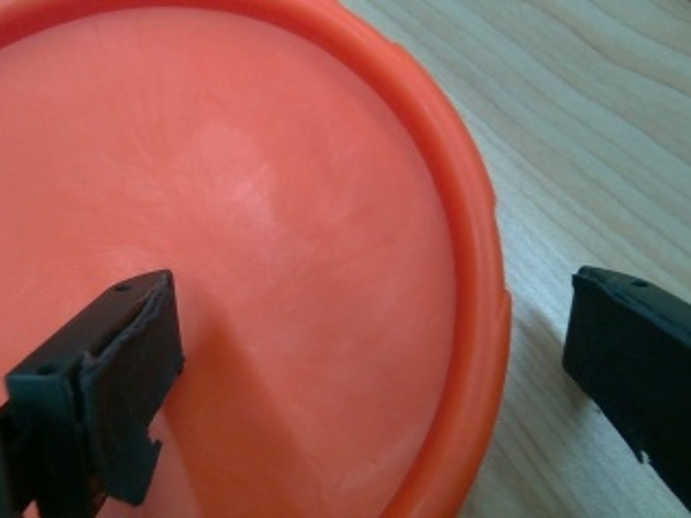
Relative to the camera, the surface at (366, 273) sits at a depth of 0.102 metres.
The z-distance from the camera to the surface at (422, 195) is 0.104 metres.
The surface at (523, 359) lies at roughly 0.101 metres from the camera.
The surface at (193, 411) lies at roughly 0.085 metres from the camera.
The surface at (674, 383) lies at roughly 0.065 metres from the camera.
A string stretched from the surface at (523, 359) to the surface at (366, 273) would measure 0.038 metres.
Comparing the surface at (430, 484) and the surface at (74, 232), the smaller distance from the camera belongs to the surface at (430, 484).
